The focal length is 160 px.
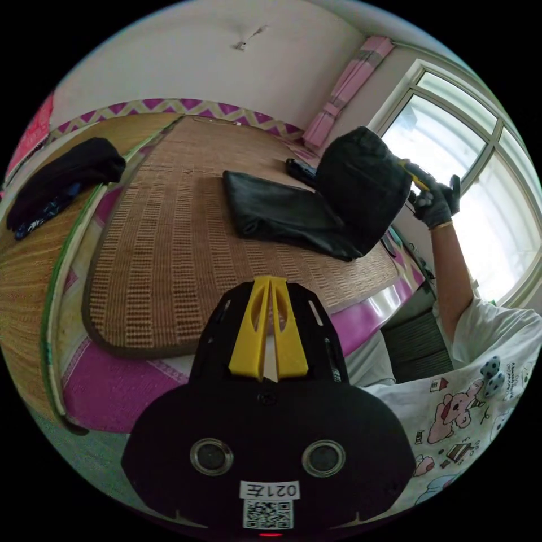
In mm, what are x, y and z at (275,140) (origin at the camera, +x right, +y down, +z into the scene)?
(9, -1272, 1183)

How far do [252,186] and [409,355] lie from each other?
162.1 centimetres

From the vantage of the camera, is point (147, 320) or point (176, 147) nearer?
point (147, 320)

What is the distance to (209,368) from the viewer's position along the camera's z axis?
60 millimetres

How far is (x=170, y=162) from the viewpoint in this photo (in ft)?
1.185

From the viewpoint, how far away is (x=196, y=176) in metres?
0.376

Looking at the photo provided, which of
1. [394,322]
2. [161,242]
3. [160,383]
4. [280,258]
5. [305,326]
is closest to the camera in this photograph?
[305,326]

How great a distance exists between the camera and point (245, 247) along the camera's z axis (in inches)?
12.41

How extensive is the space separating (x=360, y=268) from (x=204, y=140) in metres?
0.887

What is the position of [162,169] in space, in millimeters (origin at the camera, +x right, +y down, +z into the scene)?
(-324, -305, 330)

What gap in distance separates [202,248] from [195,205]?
0.130 m

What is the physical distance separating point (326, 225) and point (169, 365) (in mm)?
478

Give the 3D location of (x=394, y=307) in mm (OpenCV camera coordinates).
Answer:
(419, 112, 460)

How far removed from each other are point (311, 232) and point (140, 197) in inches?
16.80

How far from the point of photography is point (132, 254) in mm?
201

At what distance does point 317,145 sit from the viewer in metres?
1.547

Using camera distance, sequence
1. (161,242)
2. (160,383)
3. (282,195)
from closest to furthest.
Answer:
1. (160,383)
2. (161,242)
3. (282,195)

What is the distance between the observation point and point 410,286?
641 millimetres

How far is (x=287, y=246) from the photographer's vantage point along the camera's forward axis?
1.213ft

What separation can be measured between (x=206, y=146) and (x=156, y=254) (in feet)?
2.029

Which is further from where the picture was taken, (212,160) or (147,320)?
(212,160)

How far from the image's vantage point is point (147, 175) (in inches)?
11.69

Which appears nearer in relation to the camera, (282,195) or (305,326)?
(305,326)
